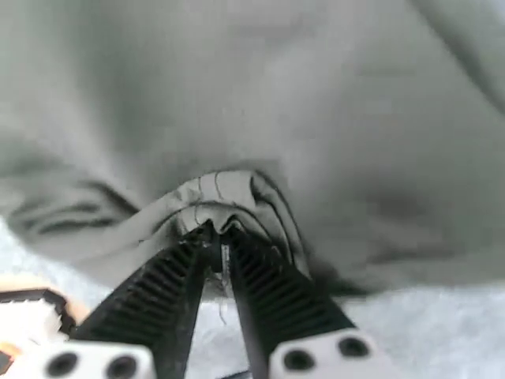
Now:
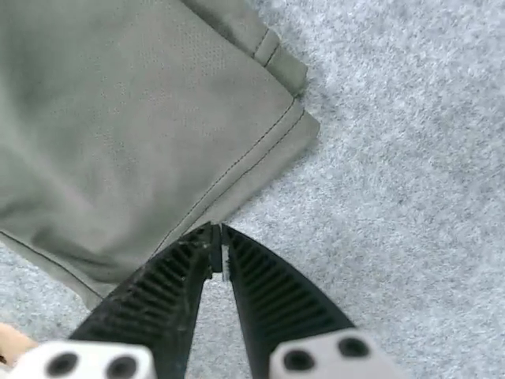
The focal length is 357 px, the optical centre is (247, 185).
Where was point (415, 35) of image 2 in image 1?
out of view
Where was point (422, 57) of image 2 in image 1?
out of view
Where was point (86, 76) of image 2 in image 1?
[196, 93]
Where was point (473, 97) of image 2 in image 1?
out of view
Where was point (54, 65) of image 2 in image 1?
[154, 73]
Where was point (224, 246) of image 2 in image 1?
on the gripper
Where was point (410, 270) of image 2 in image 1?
out of view
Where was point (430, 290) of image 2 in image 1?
out of view
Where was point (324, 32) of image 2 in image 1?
out of view
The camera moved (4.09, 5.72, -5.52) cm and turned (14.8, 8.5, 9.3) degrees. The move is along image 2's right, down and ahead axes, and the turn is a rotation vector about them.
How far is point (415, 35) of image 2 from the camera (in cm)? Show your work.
In image 1: out of view, so can't triangulate
Depth ≈ 16.3 cm
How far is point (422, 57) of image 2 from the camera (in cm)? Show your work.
In image 1: out of view, so can't triangulate
Depth ≈ 16.7 cm
